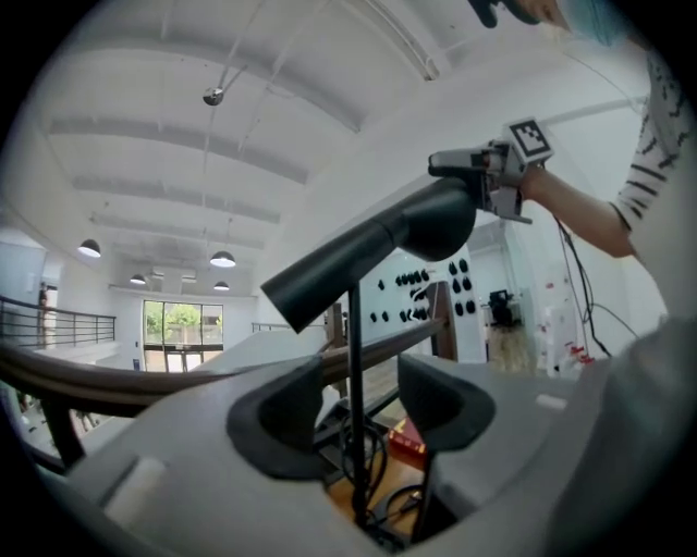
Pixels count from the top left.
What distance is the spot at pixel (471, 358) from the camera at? 2.41 metres.
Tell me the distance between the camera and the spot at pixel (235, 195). 2.99 metres.
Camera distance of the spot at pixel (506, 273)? 4.17 metres.
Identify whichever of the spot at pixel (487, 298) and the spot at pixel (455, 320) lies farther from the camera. The spot at pixel (487, 298).
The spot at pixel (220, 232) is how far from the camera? 3.90 metres.
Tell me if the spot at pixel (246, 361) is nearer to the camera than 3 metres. Yep.
